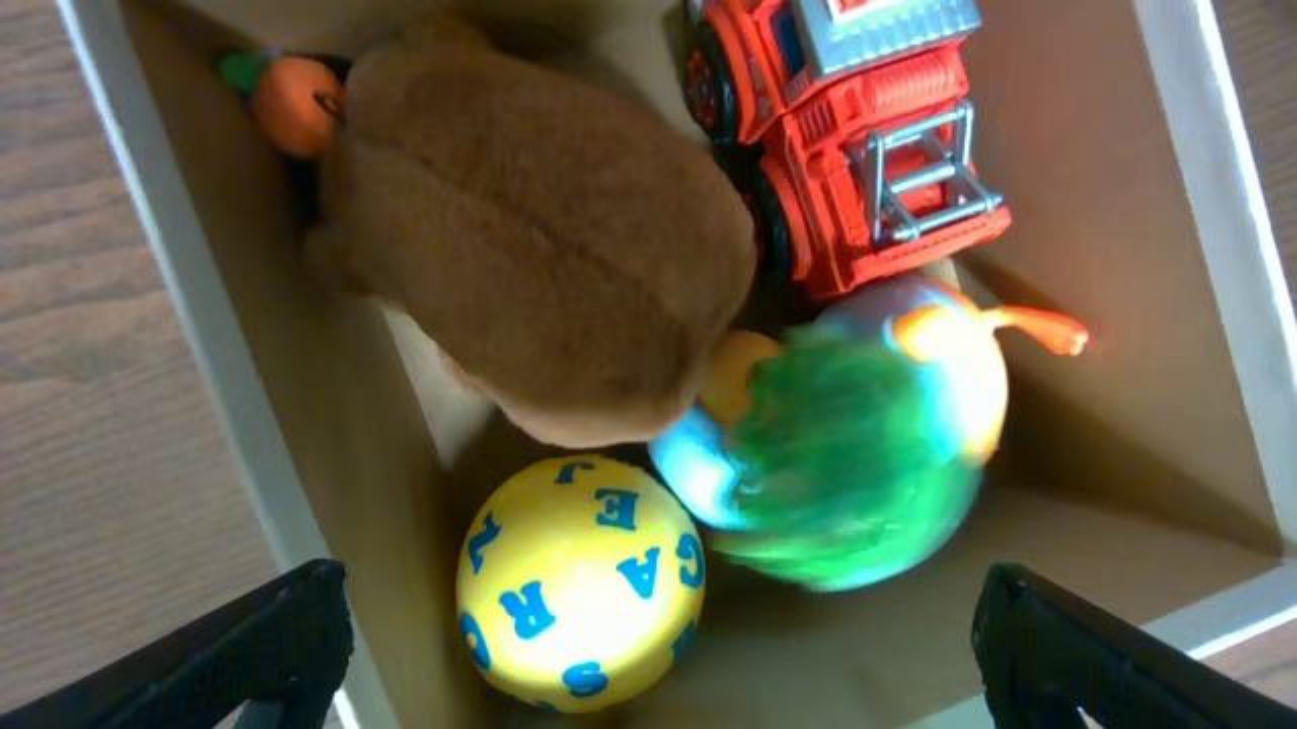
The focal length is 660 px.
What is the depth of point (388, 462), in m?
0.16
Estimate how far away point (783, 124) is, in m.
0.16
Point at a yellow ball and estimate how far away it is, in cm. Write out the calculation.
Location: (582, 574)
Edge pixels: (459, 584), (702, 584)
Apparent span = 702 - 459 = 243 px
Actual span ≈ 5.8 cm
Distance from the camera = focal length × actual span / apparent span = 660 × 5.8 / 243 = 15.8 cm
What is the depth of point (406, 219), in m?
0.12
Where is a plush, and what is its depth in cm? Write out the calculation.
Location: (538, 221)
Edge pixels: (345, 96), (709, 357)
Apparent span = √((709 - 345)² + (357 - 96)²) = 448 px
Actual span ≈ 9.1 cm
Distance from the camera = focal length × actual span / apparent span = 660 × 9.1 / 448 = 13.4 cm
